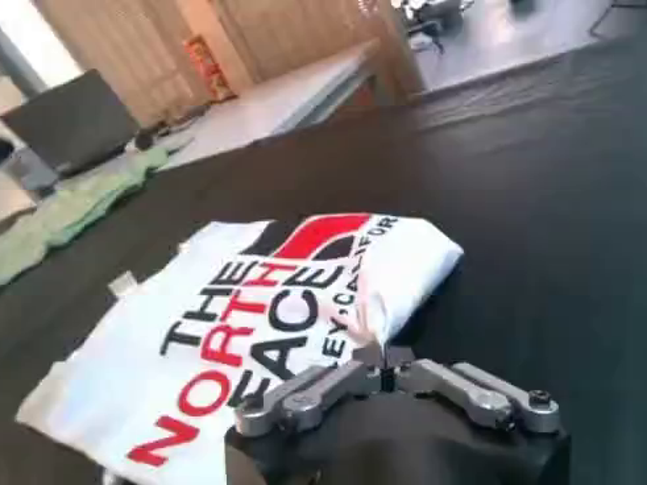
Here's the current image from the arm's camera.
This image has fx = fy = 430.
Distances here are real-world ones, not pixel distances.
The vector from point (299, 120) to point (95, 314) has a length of 0.52 m.
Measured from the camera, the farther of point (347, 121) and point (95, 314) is point (347, 121).
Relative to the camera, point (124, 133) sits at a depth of 1.52 m.
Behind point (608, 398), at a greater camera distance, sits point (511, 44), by 3.33 m.
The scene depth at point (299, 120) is 0.85 m.
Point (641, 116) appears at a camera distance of 0.29 m.
